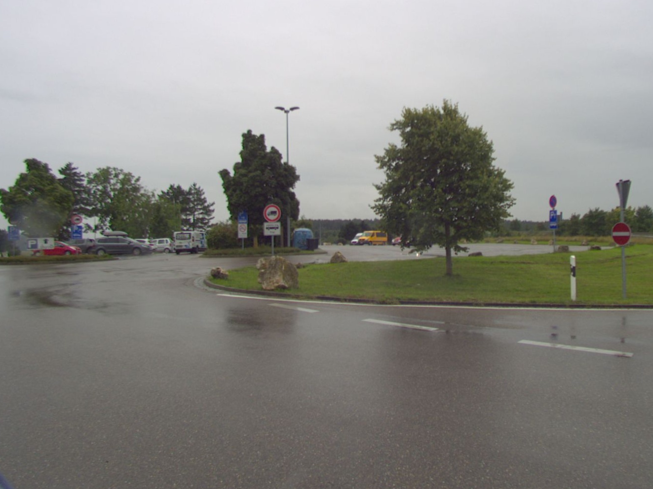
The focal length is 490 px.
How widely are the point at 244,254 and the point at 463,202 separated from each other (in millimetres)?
19304

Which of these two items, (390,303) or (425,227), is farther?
(425,227)

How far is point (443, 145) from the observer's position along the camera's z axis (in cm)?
1426

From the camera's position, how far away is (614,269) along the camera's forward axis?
61.8 feet

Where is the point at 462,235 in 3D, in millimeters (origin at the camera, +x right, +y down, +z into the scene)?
(4056, -239, 14315)

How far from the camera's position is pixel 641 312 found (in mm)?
9791

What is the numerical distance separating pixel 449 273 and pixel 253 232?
18.8 metres

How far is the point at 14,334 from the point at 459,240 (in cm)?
1085

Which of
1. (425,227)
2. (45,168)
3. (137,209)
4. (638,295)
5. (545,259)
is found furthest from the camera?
(137,209)

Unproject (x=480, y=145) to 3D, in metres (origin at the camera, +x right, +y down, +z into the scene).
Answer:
(4.58, -2.86, 14.19)

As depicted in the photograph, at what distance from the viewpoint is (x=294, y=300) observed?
12.0m

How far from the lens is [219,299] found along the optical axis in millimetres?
12392

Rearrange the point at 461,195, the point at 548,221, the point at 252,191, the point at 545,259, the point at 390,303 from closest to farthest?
the point at 390,303
the point at 461,195
the point at 545,259
the point at 548,221
the point at 252,191

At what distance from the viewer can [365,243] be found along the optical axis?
75380 mm

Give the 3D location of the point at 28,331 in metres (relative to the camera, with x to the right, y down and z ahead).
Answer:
(-4.76, 1.35, 8.48)

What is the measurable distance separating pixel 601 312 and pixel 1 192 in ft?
116

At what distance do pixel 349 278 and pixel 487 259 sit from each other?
6.73 metres

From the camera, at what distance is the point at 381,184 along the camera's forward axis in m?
17.1

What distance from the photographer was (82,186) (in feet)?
267

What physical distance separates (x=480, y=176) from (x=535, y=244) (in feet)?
174

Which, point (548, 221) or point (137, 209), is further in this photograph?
point (137, 209)

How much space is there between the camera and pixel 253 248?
3300cm

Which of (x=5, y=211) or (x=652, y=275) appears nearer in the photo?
(x=652, y=275)
